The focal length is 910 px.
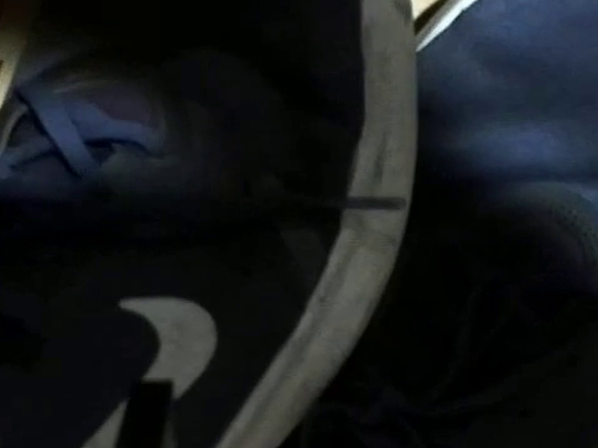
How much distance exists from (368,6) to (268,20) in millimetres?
25

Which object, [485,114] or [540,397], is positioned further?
[485,114]

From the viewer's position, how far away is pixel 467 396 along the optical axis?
223mm

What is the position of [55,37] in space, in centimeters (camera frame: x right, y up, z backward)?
(-6.9, 5.2, -25.8)

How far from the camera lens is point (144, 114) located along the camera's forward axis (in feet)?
0.766

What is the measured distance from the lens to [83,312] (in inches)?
8.33

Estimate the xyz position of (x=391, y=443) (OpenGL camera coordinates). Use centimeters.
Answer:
(2.3, -5.4, -22.0)

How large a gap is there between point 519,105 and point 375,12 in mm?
52

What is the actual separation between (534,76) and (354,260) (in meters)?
0.073

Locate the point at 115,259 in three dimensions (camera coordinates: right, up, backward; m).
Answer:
(-0.044, -0.009, -0.218)

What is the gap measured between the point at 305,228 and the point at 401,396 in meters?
0.048

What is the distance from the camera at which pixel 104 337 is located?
0.689 feet

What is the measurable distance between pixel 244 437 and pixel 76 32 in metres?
0.120

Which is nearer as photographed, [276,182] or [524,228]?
[276,182]

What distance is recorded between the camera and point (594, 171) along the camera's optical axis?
25.1cm

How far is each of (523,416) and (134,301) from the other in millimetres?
100

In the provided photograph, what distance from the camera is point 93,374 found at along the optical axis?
0.678 ft

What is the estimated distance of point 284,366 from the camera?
223 mm

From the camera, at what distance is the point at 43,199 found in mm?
222

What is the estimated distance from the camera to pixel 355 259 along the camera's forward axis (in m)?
0.227

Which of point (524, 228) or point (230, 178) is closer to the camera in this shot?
point (230, 178)
